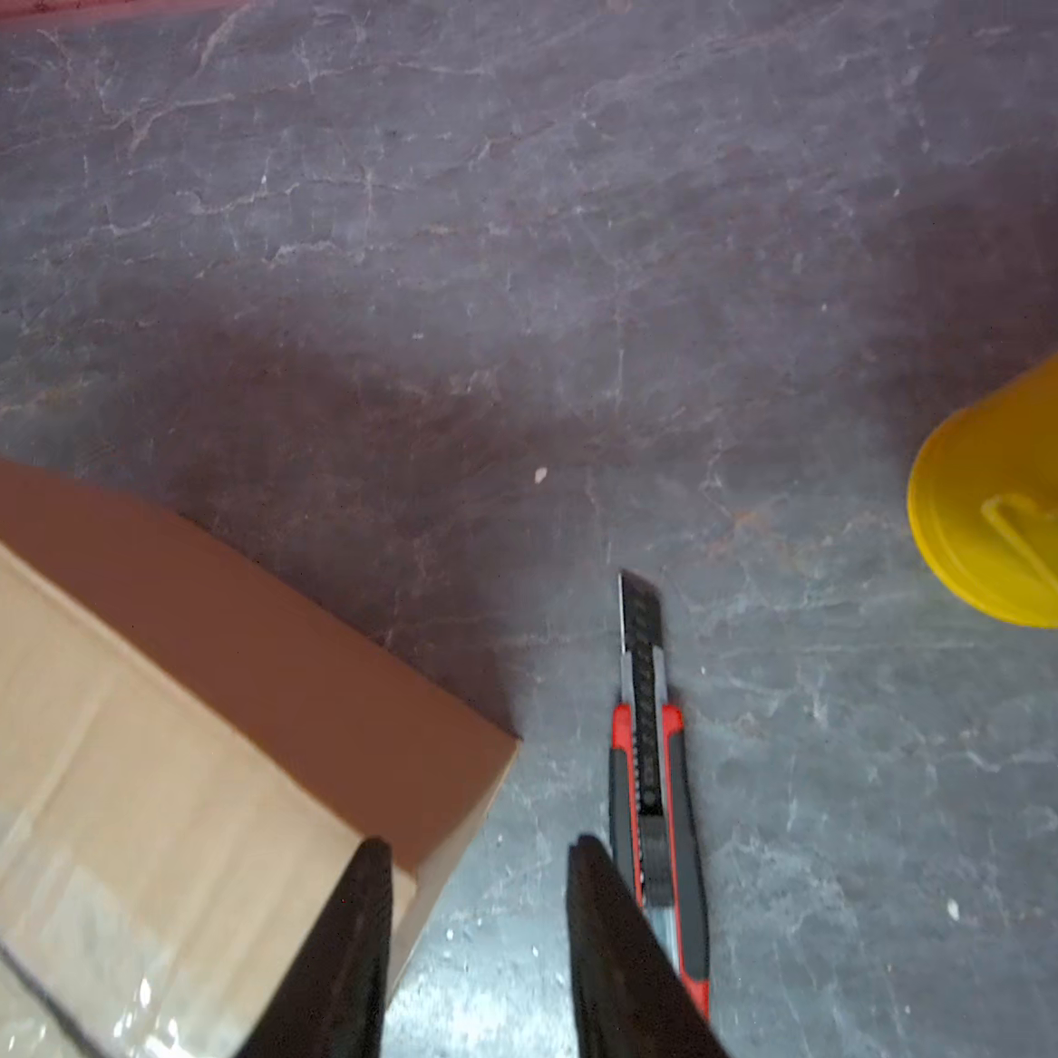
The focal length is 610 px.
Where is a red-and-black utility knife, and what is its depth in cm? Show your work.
Location: (653, 836)
Edge pixels: (609, 801), (689, 791)
Size in the image = √((689 - 609)² + (801 - 791)²) = 81 px
True size ≈ 3.3 cm
Distance = focal length × true size / size in the image = 610 × 3.3 / 81 = 24.9 cm
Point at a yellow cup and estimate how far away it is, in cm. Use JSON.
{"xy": [1045, 527], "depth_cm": 18.3}
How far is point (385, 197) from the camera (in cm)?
34.5
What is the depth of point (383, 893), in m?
0.087
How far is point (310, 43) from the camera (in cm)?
37.5
